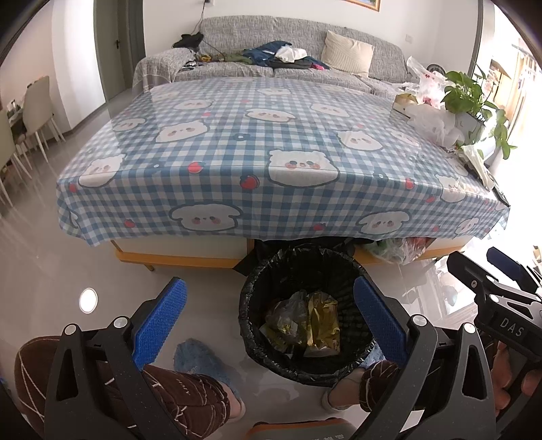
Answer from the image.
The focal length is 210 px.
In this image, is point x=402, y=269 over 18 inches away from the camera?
yes

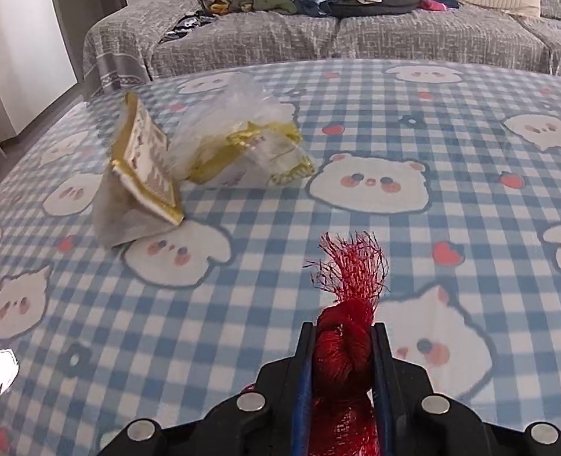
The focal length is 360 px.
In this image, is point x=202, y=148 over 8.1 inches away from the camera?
yes

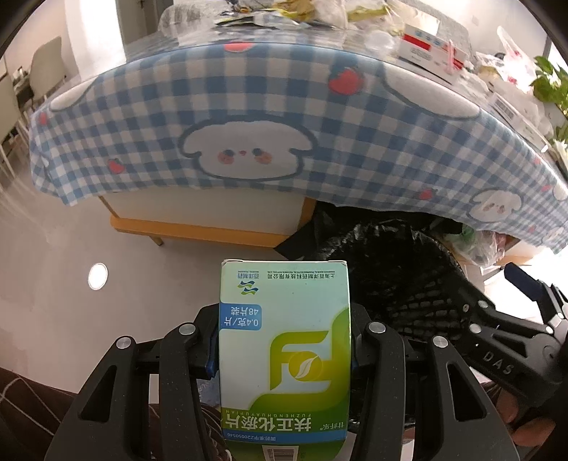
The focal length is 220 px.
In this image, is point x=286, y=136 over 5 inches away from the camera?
yes

